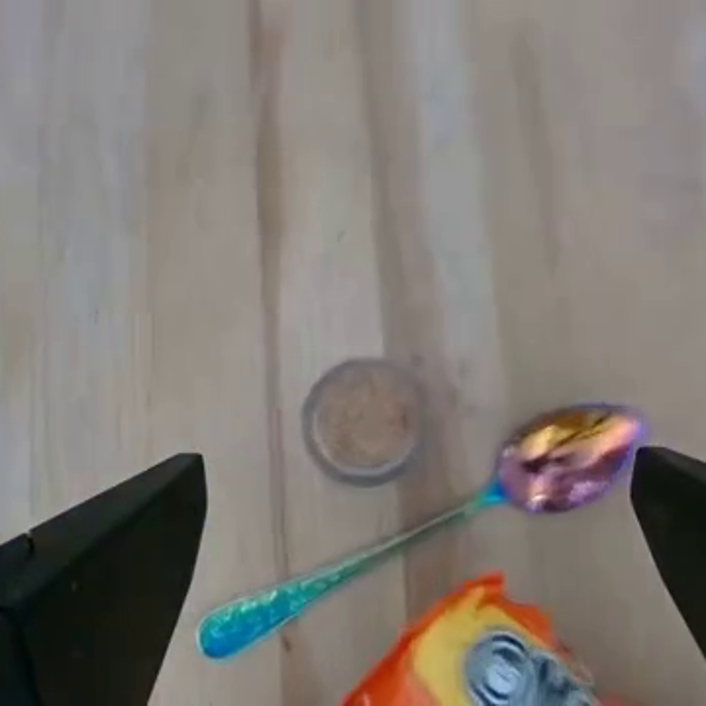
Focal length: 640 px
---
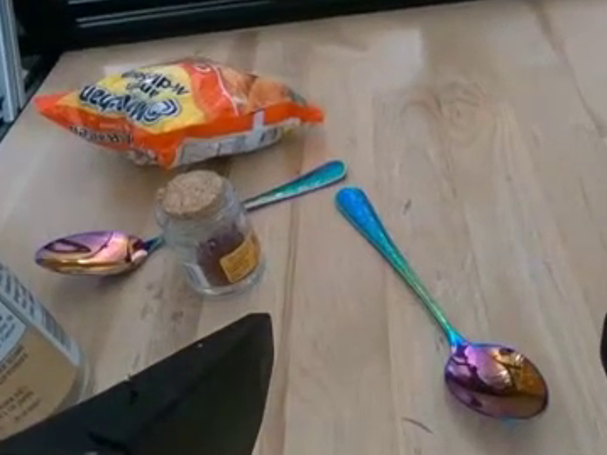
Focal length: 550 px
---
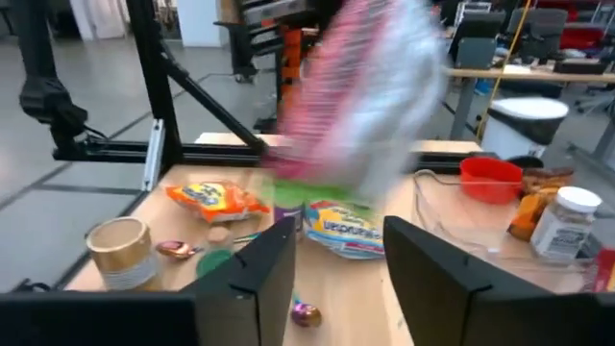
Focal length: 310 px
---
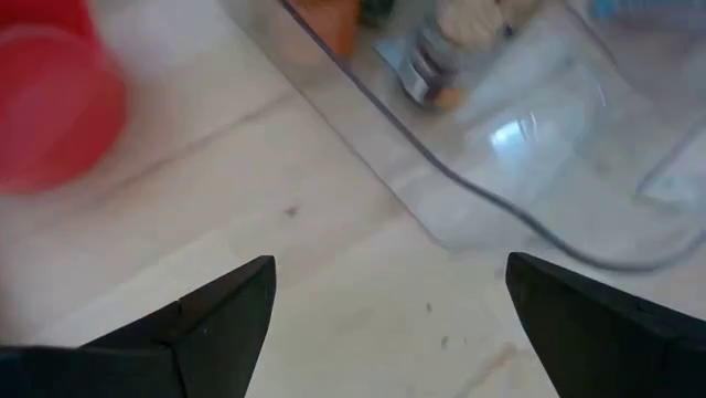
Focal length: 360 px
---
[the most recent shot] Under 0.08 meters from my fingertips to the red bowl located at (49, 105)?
no
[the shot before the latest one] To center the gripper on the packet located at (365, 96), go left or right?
Easy: right.
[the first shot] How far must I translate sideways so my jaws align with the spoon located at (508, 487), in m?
Something like 0.049 meters to the right.
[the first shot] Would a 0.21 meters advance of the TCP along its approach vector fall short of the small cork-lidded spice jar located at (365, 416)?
no
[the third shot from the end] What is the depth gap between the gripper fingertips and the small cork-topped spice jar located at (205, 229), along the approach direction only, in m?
Approx. 0.139 meters.
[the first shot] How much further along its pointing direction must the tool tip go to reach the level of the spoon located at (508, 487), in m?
About 0.119 meters.
